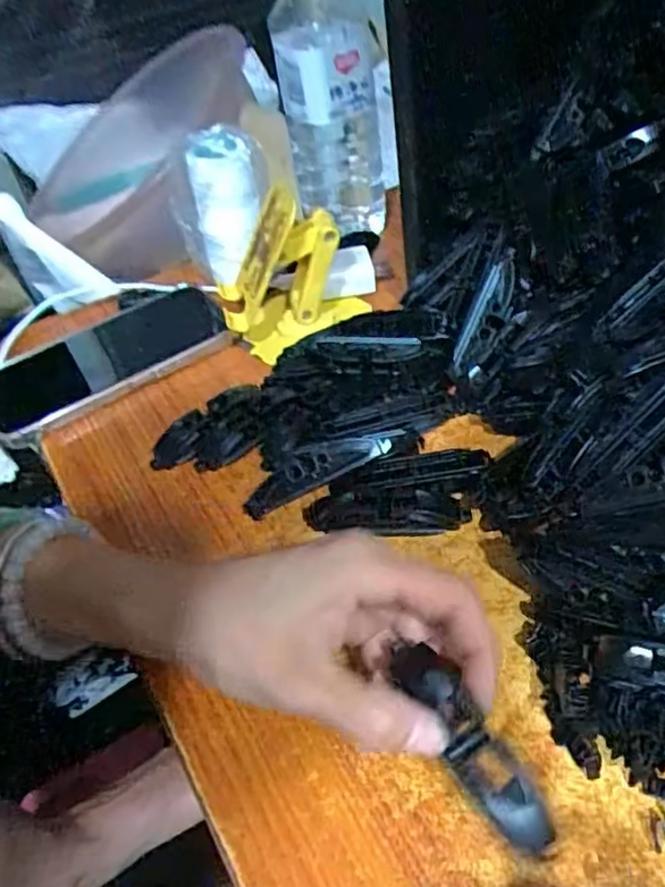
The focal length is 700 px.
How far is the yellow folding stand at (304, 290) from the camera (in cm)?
47.3
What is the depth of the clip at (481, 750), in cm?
23.2
